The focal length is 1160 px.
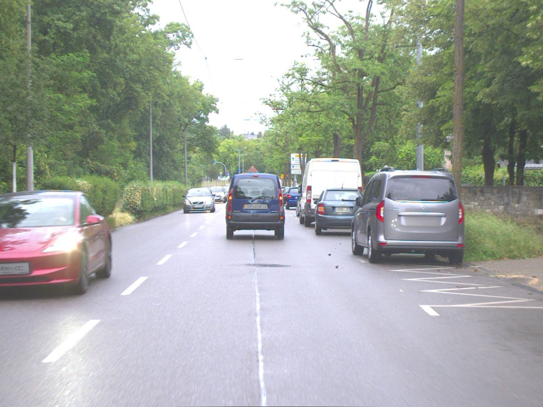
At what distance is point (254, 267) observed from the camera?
68.2 ft

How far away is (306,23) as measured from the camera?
190ft

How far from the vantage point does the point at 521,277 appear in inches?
759

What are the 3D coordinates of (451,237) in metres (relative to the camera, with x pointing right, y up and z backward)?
(3.39, -0.64, -21.93)

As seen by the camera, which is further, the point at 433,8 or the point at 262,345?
the point at 433,8

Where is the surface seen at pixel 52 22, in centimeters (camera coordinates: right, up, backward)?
(-1230, 1010, -6520)

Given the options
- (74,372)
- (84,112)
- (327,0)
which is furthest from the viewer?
(84,112)

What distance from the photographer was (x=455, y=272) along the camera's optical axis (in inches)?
803

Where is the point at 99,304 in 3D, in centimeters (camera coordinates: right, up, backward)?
(-216, -125, -1456)

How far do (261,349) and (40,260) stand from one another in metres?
5.91

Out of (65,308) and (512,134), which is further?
(512,134)

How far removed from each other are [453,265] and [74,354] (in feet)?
43.0

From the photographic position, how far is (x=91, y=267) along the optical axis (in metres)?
16.1

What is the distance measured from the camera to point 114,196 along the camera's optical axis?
3907 centimetres

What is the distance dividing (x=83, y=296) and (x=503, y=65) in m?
22.1

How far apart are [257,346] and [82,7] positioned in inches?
2232

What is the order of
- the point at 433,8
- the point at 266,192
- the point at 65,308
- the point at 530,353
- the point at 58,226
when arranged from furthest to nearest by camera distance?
1. the point at 433,8
2. the point at 266,192
3. the point at 58,226
4. the point at 65,308
5. the point at 530,353

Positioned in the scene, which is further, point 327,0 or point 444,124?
point 327,0

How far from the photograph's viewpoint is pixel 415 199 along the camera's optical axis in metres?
21.9

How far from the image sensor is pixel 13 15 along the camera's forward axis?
1862 inches

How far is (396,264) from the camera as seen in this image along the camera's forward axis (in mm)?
22217

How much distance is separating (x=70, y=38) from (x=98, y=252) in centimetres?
5018

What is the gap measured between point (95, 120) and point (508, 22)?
5033cm
